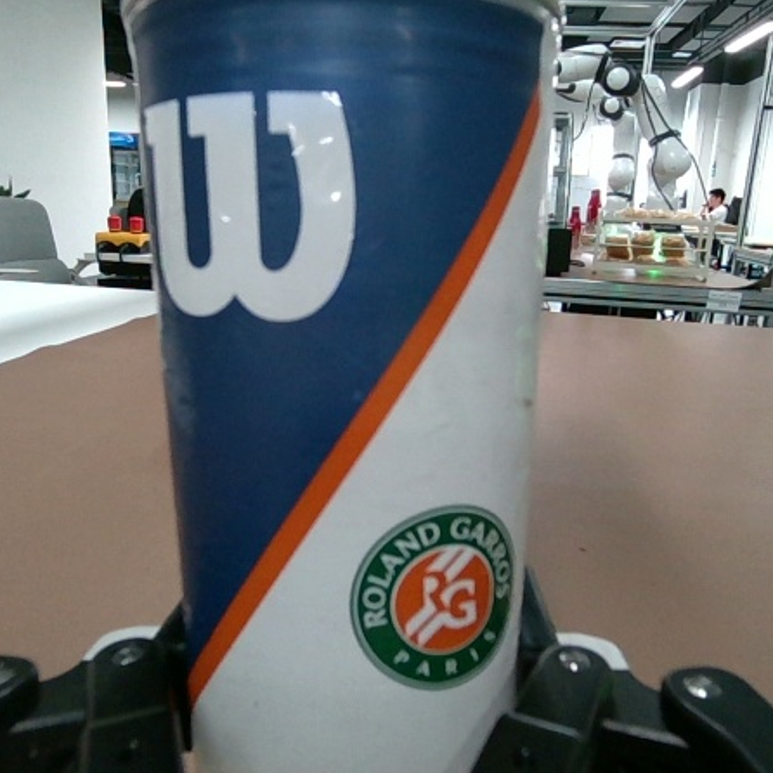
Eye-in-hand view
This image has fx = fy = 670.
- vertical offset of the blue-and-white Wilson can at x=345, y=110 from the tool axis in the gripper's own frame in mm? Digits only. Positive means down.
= -101
